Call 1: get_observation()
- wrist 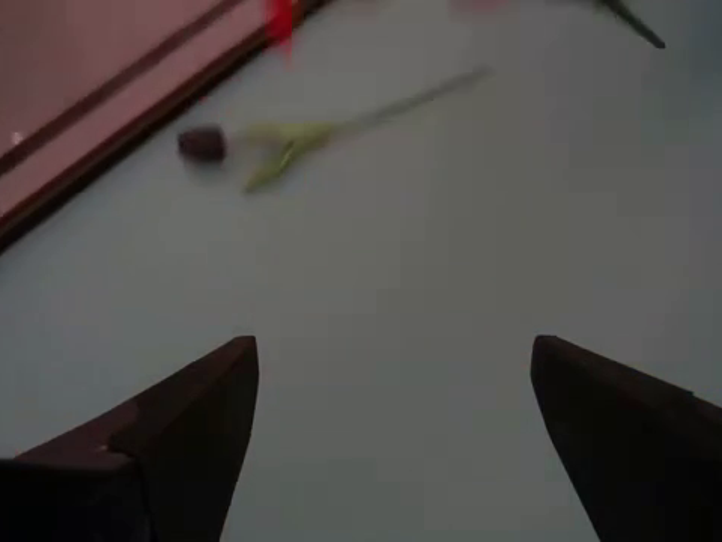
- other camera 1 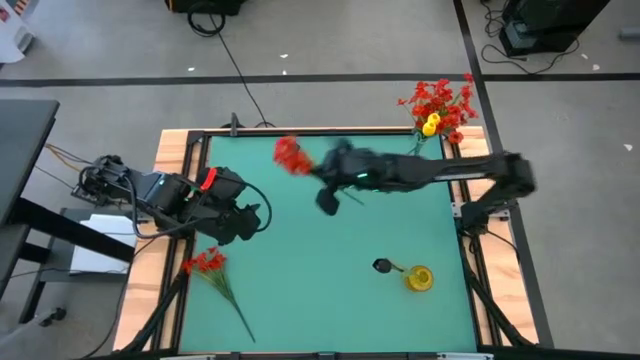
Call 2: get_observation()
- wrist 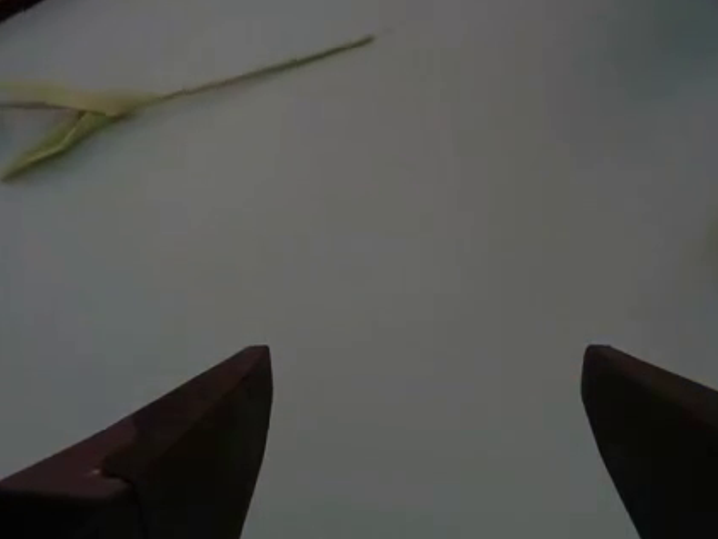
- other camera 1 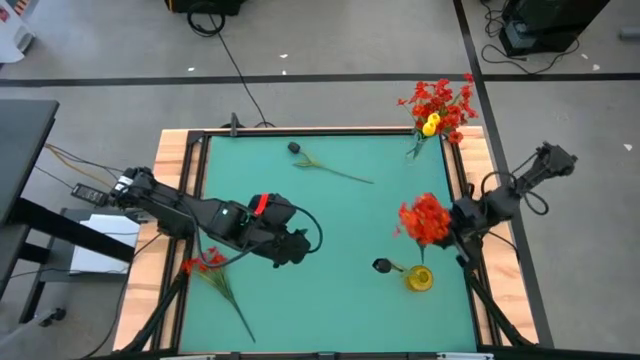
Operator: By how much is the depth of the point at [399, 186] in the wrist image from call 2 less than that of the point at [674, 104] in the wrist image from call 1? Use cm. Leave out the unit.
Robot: 10.2
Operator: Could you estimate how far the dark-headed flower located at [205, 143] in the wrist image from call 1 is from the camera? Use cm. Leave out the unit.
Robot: 45.9
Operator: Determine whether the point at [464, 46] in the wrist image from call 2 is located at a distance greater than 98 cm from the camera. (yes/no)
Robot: no
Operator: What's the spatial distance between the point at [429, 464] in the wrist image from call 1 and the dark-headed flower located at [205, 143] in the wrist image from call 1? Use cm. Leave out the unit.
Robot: 34.6
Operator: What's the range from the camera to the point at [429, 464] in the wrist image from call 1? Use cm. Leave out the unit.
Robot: 37.5
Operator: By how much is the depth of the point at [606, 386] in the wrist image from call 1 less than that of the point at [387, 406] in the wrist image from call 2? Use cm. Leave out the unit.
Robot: 25.8
